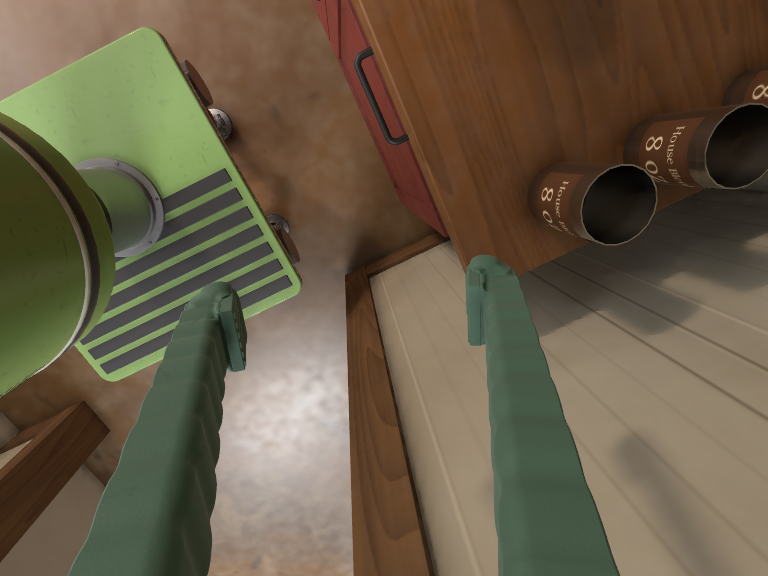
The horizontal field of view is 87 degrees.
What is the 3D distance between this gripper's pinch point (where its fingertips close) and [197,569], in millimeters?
156

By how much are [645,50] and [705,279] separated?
1.140 ft

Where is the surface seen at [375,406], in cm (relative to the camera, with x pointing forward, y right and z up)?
(65.7, -1.4, -19.3)

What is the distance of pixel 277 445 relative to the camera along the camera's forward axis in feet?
5.400

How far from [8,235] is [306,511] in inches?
68.59

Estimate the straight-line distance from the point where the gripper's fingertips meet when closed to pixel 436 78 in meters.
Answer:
0.339

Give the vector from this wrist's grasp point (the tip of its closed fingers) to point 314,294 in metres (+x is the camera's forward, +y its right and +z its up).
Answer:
(1.228, -0.235, -0.015)

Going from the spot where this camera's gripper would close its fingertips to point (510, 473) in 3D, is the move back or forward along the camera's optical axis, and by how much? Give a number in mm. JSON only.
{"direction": "back", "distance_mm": 148}

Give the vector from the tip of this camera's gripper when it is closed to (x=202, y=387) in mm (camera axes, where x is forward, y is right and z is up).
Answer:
(-102, -43, -24)

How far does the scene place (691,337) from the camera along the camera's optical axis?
0.520m

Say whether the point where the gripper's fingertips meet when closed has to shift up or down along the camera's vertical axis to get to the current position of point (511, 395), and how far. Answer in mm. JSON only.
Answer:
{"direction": "down", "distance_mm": 21}

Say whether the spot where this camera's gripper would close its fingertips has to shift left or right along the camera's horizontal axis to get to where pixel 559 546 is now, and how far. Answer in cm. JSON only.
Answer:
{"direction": "right", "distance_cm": 4.6}

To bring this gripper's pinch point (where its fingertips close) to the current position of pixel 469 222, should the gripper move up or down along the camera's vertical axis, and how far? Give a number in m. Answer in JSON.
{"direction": "up", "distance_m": 0.091}

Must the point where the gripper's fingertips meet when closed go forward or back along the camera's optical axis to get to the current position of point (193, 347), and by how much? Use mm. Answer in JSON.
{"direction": "back", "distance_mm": 75}

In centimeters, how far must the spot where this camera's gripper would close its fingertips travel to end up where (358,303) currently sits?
89.3

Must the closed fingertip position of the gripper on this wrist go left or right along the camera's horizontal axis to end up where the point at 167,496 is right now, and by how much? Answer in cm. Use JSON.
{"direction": "left", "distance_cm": 3.0}

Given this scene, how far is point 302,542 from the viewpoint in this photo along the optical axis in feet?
5.971

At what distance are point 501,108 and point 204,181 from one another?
2.004 feet

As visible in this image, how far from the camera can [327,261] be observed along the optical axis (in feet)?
4.683

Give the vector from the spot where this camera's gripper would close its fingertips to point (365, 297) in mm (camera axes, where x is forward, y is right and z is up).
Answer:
(909, -36, -19)
